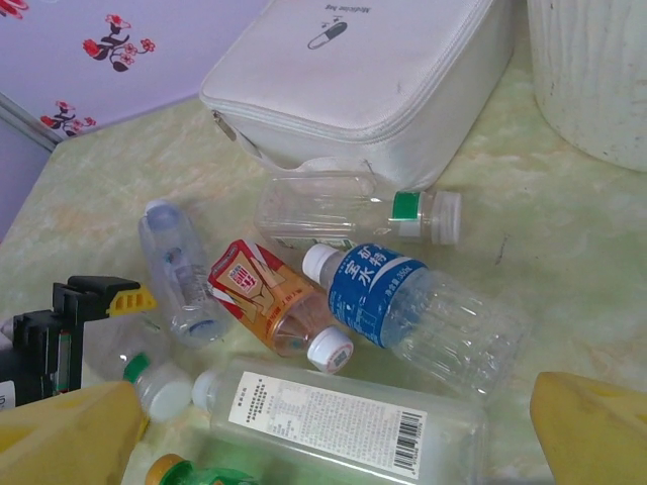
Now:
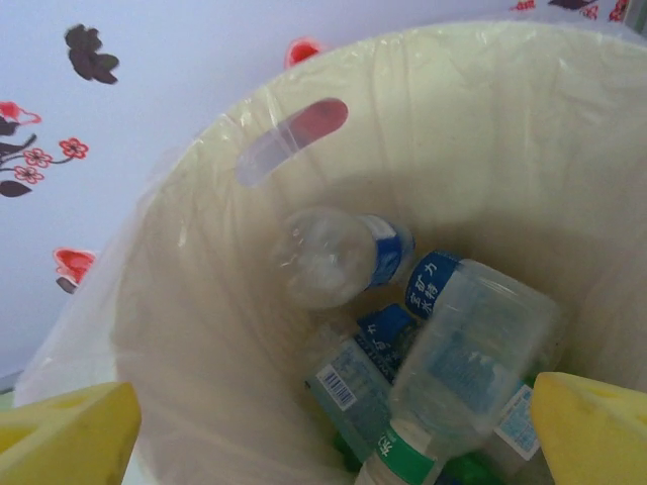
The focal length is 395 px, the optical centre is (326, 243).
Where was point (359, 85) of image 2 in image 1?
out of view
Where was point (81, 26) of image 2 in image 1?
out of view
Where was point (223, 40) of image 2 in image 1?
out of view
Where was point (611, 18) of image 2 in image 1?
out of view
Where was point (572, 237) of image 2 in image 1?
out of view
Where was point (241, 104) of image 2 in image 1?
out of view
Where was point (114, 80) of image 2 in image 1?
out of view
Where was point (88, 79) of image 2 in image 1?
out of view
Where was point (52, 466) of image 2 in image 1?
on the gripper
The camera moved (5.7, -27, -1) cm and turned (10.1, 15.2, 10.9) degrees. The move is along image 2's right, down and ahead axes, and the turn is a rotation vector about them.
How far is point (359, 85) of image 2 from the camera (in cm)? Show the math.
In image 1: out of view, so can't triangulate
Depth ≈ 25.2 cm
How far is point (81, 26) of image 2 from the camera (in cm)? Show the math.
In image 1: out of view, so can't triangulate
Depth ≈ 26.4 cm
